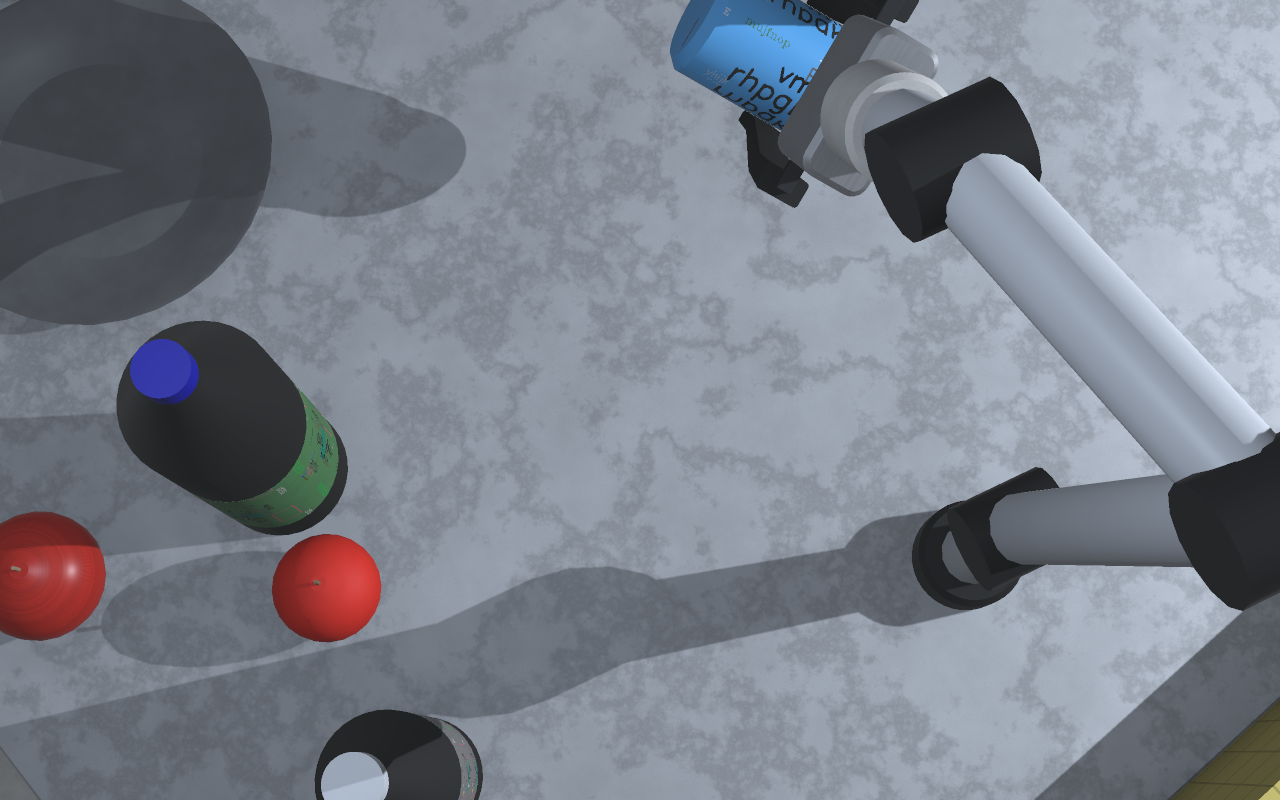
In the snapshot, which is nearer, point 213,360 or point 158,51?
point 213,360

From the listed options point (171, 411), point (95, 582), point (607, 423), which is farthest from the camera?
point (607, 423)

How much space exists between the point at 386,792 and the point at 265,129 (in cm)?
52.3

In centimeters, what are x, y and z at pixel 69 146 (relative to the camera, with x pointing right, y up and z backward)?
(-39.2, 17.4, -121.1)

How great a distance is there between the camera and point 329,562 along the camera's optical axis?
3.603ft

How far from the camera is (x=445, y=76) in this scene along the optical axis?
1.23m

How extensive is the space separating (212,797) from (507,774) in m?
0.19

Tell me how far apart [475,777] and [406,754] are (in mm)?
169

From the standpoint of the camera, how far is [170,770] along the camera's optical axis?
3.714 ft

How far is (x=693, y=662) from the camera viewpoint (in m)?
1.15

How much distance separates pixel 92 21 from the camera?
3.997ft

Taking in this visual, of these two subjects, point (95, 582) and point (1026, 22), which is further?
point (1026, 22)

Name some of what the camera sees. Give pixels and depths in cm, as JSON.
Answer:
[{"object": "bottle", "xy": [231, 428], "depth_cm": 91.6}]

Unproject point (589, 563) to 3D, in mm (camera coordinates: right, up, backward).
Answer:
(-33, -108, -1161)

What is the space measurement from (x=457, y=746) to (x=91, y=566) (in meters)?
0.27

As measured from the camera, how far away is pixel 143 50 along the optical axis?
48.07 inches

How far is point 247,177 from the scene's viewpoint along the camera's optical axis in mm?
1192

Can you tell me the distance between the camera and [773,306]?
47.10 inches
